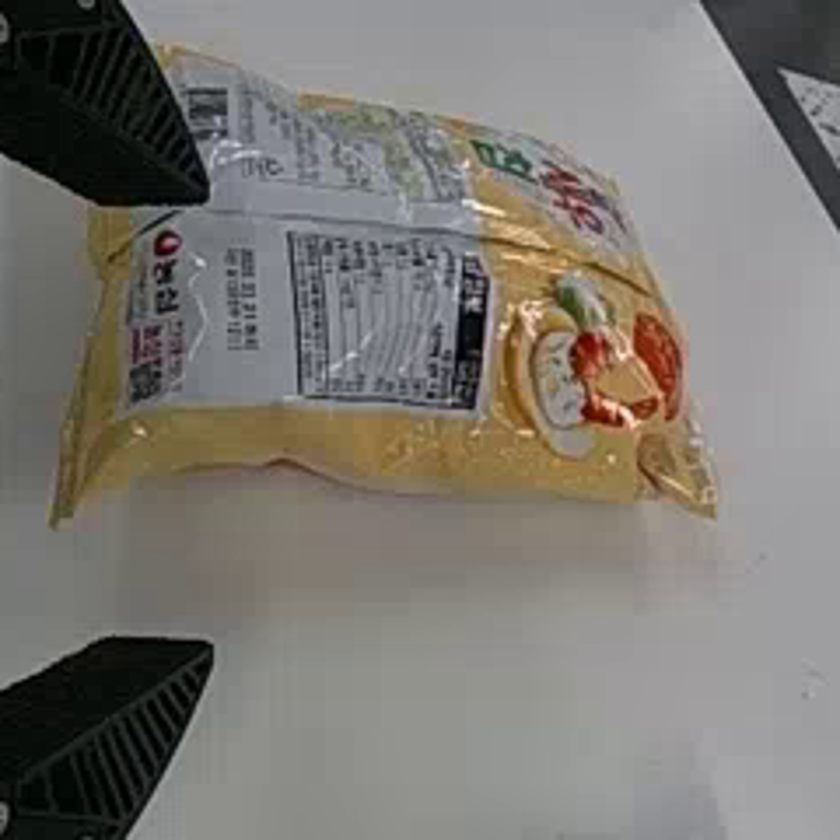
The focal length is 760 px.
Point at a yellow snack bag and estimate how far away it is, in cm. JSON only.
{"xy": [390, 323], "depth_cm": 23.0}
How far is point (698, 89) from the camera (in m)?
0.555
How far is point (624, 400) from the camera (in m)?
0.267
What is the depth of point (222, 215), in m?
0.226
